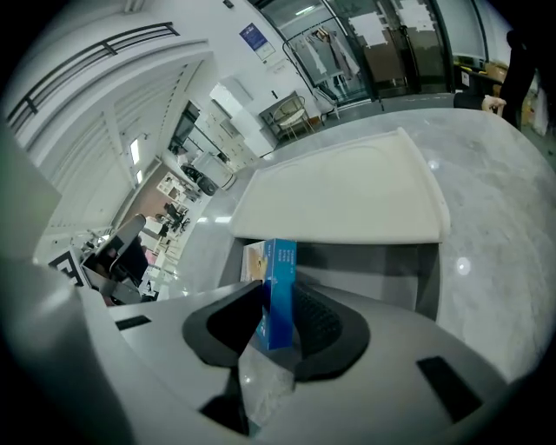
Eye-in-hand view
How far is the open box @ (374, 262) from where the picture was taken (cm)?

approx. 12.2 cm

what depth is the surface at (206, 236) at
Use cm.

approx. 41.8 cm

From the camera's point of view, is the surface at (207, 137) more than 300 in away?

no

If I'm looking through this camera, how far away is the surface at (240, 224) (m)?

approx. 0.187 m

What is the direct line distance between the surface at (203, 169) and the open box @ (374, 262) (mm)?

approx. 558 mm

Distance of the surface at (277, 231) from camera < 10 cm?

no

